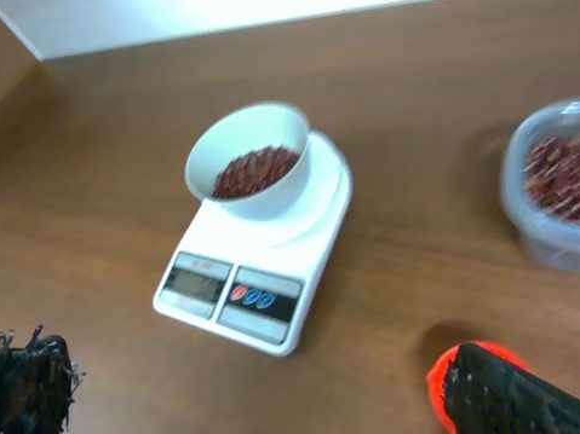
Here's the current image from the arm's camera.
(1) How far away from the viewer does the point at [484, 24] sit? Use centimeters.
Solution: around 49.1 cm
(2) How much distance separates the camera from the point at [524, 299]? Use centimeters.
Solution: around 29.6 cm
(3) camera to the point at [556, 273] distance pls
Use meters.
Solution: around 0.299 m
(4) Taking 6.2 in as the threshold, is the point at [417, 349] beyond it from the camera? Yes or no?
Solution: yes
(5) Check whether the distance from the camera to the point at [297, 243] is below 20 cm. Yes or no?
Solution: no
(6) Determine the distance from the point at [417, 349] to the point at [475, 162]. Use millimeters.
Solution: around 187 mm
